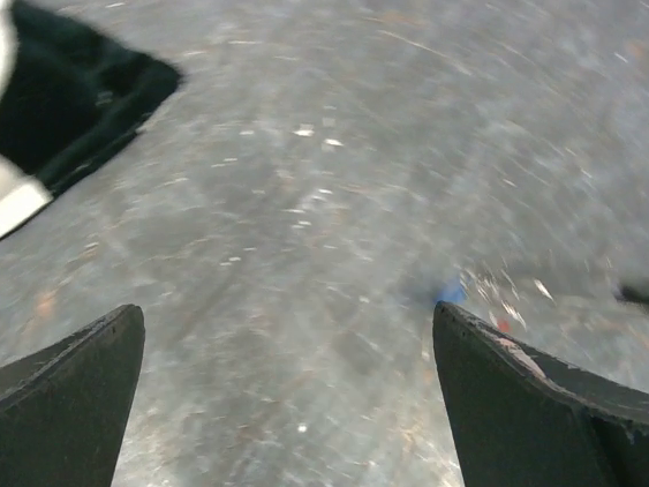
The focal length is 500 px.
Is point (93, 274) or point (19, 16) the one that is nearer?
point (19, 16)

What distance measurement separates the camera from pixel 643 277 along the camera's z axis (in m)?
0.455

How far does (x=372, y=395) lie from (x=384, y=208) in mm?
145

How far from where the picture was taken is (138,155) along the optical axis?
1.191 feet

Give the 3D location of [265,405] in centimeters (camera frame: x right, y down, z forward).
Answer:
(-4.2, 11.6, 35.2)

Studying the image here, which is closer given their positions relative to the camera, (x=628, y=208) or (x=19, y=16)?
(x=19, y=16)

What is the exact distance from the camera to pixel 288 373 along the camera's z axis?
360mm

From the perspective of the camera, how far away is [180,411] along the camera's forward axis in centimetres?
33.6

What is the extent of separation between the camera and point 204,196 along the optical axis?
1.213 ft

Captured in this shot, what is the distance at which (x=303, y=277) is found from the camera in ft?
1.237

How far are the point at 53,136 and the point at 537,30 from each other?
43.1 cm

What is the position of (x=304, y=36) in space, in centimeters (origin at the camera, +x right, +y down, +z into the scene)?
(-1.7, -17.3, 41.7)

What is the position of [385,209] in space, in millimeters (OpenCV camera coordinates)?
(48, -27, 405)

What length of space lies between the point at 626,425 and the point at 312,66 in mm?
390

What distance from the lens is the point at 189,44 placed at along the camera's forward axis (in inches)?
15.37

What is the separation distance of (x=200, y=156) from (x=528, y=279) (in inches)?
11.25

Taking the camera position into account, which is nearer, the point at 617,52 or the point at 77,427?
the point at 77,427

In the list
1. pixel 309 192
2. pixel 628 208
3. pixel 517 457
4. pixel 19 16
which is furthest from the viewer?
pixel 628 208

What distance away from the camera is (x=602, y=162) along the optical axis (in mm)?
469

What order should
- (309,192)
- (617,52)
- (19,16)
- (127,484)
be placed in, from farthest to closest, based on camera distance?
(617,52) > (309,192) > (127,484) > (19,16)

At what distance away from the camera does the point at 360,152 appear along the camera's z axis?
409 mm

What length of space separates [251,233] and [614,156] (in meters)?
0.344

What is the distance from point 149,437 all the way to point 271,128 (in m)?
0.244
